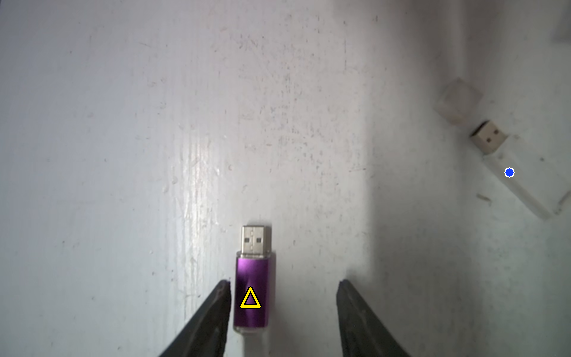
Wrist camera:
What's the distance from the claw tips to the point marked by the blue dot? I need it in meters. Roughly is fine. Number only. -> 0.13
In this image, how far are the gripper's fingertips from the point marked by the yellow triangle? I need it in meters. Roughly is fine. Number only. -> 0.02
